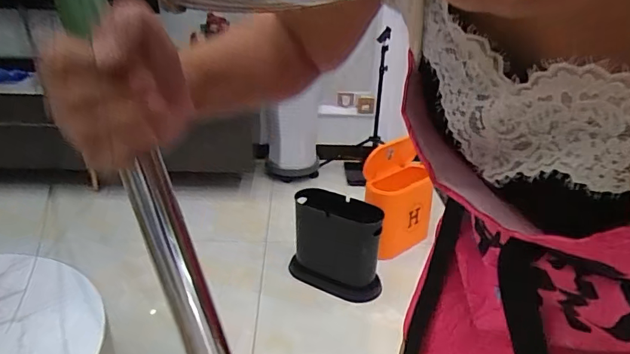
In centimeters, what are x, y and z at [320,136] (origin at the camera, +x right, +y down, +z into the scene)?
(2.8, -20.2, 222.5)

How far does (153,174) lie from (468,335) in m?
0.453

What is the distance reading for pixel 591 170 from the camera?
207mm

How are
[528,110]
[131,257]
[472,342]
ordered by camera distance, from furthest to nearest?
[131,257] → [472,342] → [528,110]

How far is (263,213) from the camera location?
1.904 meters

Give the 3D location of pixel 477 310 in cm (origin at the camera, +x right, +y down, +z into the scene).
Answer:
(19.1, 15.6, 53.0)

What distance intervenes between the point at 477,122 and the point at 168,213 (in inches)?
7.32

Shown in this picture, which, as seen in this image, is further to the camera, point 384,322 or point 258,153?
point 258,153

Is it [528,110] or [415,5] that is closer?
[528,110]

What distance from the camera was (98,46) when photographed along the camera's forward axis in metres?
0.240

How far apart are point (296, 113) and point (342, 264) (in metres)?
0.837

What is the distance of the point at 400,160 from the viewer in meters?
1.805

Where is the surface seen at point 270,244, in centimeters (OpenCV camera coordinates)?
(-18.1, 27.4, 183.2)

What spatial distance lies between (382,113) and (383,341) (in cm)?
106.0

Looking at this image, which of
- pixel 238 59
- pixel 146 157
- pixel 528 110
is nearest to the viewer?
pixel 528 110

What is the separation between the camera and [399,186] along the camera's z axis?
1.665m

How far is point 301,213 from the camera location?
61.35 inches

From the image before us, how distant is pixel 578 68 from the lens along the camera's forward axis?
0.198m

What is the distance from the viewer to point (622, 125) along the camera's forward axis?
0.624ft

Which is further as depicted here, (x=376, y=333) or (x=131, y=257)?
(x=131, y=257)

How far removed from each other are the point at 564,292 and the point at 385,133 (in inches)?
67.52

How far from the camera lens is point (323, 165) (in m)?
2.254

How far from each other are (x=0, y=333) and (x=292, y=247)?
1.098 metres
